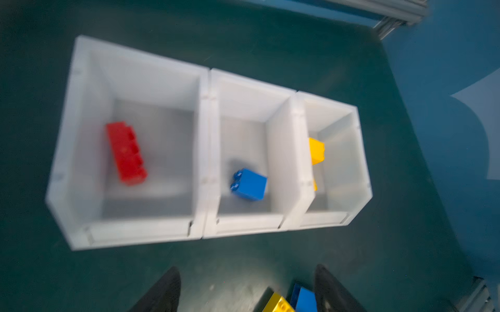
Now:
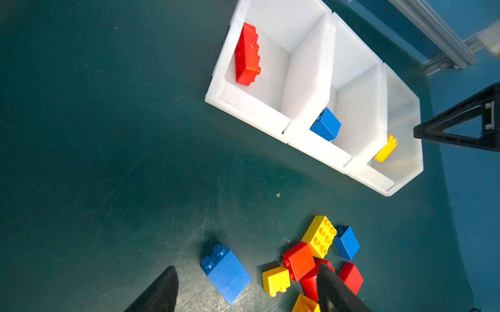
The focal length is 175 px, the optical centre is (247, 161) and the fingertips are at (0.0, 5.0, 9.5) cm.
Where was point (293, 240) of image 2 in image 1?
out of view
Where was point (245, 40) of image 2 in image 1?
[113, 147]
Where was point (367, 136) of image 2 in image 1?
[293, 193]
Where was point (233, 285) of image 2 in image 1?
out of view
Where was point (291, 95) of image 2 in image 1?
[194, 178]
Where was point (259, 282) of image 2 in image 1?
out of view
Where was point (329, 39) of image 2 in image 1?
[209, 110]
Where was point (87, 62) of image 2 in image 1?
out of view
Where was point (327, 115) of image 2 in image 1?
[246, 176]
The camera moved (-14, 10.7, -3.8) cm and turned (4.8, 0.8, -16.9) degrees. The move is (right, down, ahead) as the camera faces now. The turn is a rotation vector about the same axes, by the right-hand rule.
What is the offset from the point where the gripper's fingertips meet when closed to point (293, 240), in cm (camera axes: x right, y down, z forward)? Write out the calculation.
In image 1: out of view, so can't triangulate
Depth ~ 24.8 cm
Right of the camera ~ 6.5 cm
Down from the camera ~ 10.4 cm
Offset = (right, down, depth) - fingertips = (6.5, 10.4, 24.8) - (0.0, 5.0, 9.5) = (6.5, 5.4, 15.3) cm
Is that point where the fingertips would close? no
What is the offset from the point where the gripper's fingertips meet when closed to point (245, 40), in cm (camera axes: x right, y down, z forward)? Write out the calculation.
In image 1: (113, 147)
Lens distortion: small
Corrected for the turn = (113, 147) rotated by (-4.8, -0.8, 16.9) degrees = (119, 123)
Disparity in x = 119 - 245 = -126 px
Pixels from centre = 119 - 247 = -128 px
Depth = (focal length * move right - pixels from centre * move ahead) / disparity = (175 * (-14) - (-128) * (-3.8)) / (-126) = (-2450 - 486.4) / (-126) = -2936.4 / (-126) = 23.3 cm
Right of the camera ~ -0.3 cm
Down from the camera ~ -15.1 cm
Offset = (right, down, depth) - fingertips = (-0.3, -15.1, 23.3) - (0.0, 5.0, 9.5) = (-0.3, -20.1, 13.8) cm
Is that point where the fingertips would close? no
